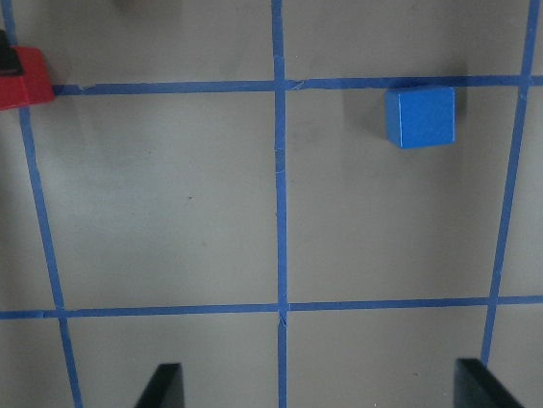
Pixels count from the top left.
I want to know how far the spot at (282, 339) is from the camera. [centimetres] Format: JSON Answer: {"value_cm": 50.9}
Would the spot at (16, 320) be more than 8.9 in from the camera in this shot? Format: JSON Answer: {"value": true}
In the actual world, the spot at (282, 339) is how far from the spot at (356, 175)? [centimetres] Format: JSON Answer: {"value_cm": 20.5}
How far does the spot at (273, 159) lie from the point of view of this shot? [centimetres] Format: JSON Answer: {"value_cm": 44.8}
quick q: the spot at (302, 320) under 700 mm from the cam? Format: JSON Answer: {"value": true}
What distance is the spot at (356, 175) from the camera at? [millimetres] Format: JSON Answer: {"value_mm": 453}
